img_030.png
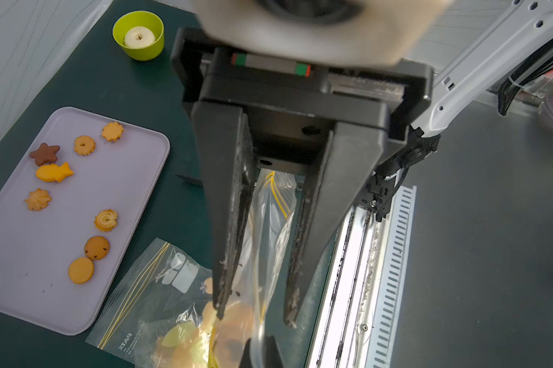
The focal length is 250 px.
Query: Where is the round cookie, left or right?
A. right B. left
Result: B.
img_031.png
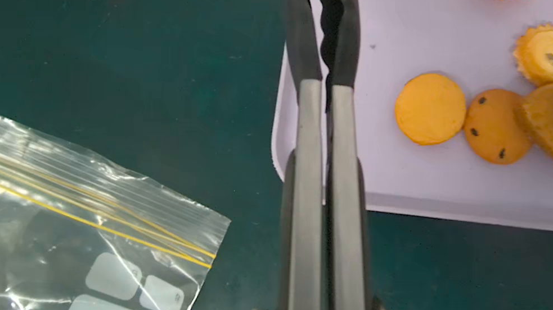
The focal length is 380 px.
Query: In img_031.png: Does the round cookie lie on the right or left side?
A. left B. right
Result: B.
